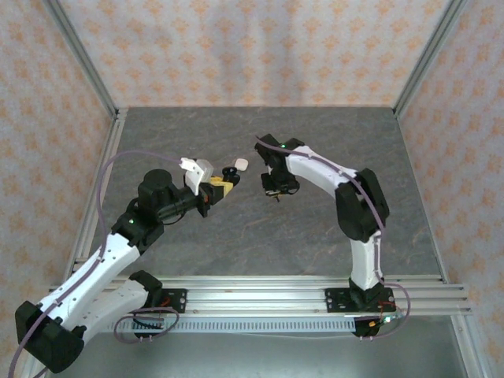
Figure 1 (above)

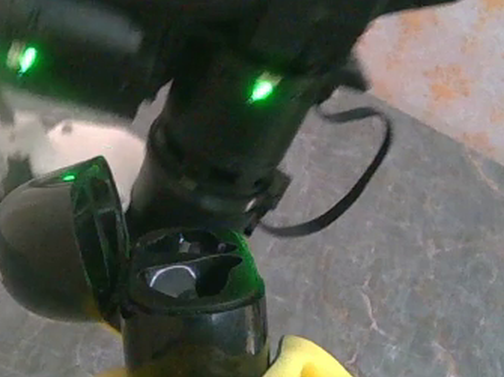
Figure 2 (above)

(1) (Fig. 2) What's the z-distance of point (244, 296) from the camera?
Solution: 0.080 m.
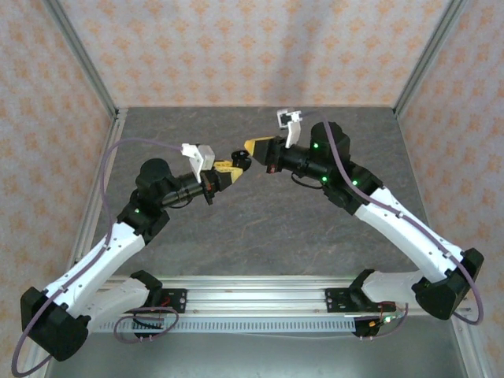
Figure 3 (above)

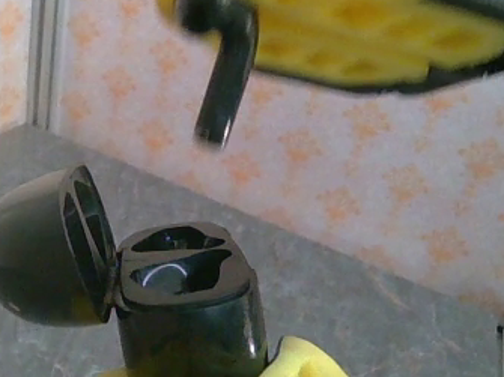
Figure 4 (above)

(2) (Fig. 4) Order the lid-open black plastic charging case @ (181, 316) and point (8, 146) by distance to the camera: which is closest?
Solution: The lid-open black plastic charging case @ (181, 316).
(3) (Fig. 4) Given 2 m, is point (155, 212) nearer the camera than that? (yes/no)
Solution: Yes.
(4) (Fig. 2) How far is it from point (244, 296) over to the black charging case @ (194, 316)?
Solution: 0.008 m.
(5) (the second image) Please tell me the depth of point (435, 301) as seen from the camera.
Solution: 0.517 m.
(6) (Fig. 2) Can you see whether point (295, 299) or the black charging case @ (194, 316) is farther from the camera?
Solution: Point (295, 299).
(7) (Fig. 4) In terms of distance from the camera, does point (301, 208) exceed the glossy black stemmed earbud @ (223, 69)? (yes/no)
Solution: Yes.
